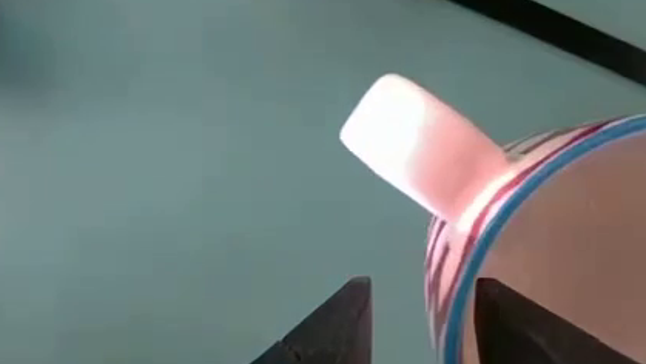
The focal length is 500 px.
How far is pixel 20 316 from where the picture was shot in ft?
0.65

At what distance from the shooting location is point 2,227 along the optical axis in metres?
0.19

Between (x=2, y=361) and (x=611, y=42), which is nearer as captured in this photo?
(x=611, y=42)

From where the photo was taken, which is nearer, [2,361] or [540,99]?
[540,99]

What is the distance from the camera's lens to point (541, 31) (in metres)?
0.17

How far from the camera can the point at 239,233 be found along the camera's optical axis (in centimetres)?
18.8

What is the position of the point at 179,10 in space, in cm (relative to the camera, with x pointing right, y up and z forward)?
(-4.9, 5.9, 18.1)

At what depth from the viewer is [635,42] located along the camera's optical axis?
6.68 inches

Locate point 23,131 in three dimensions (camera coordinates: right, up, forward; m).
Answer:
(-0.105, 0.017, 0.190)

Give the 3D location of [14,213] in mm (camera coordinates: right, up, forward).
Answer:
(-111, -12, 193)

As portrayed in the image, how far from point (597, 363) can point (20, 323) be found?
20.4 cm

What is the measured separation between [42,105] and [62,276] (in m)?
0.06

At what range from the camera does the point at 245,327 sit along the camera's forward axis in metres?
0.19

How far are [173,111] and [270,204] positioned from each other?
4.7 cm

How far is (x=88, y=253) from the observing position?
193mm

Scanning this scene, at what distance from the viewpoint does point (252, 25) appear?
0.590 ft

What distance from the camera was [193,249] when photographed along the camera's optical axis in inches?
7.49

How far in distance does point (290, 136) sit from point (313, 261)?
0.154ft

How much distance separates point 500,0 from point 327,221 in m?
0.10
